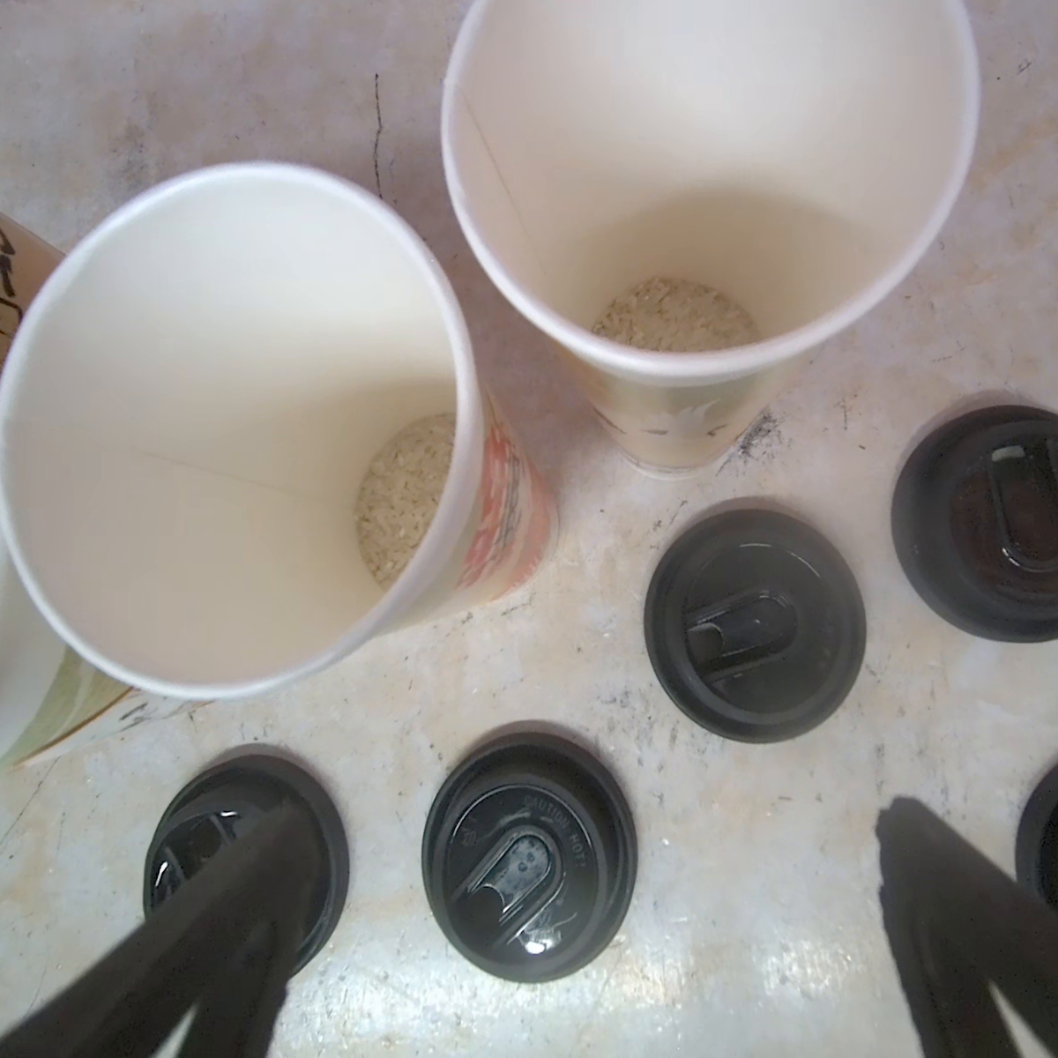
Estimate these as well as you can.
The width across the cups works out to 8.9 centimetres.
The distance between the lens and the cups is 15.6 centimetres.
